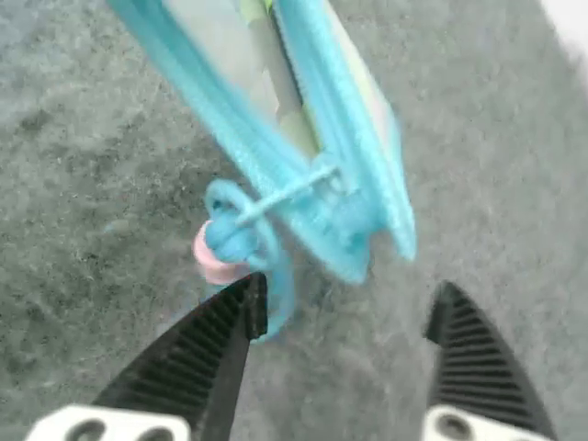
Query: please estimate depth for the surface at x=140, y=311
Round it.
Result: 20 centimeters
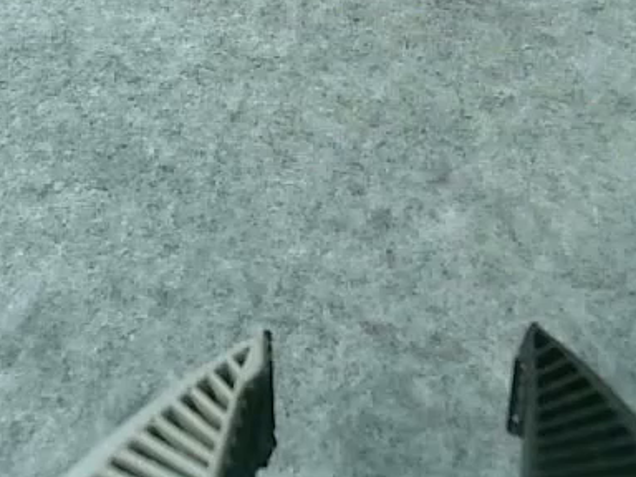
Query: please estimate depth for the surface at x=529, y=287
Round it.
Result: 18 centimeters
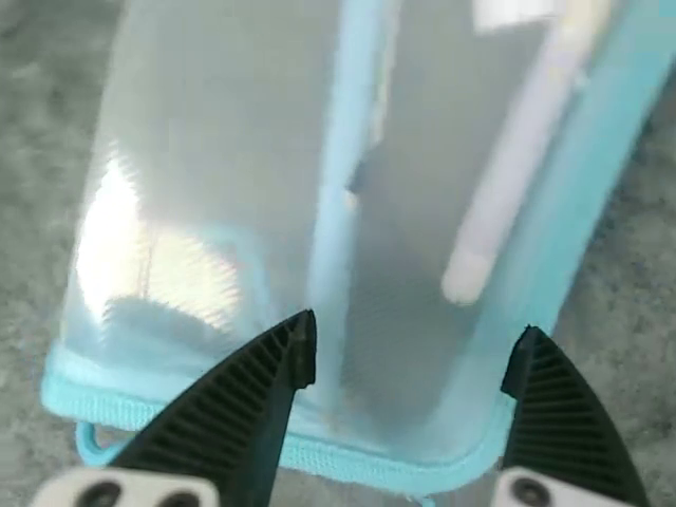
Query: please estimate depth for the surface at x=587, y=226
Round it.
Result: 14 centimeters
